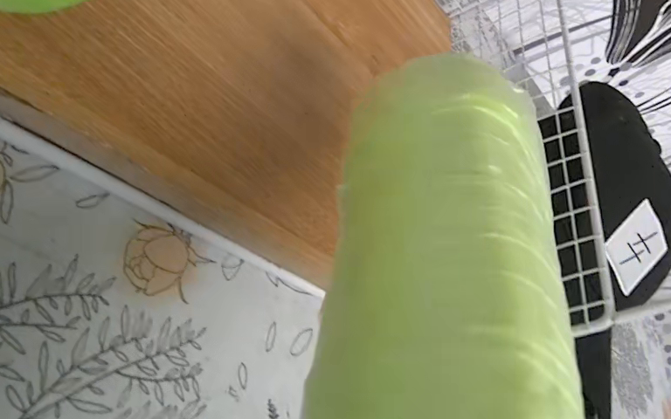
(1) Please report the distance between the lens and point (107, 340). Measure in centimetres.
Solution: 15.1 cm.
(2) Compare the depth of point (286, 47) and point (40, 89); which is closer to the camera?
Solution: Point (40, 89).
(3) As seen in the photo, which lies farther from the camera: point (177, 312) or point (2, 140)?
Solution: Point (177, 312).
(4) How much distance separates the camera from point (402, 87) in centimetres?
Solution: 13.3 cm.
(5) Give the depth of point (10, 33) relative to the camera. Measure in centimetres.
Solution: 13.8 cm.
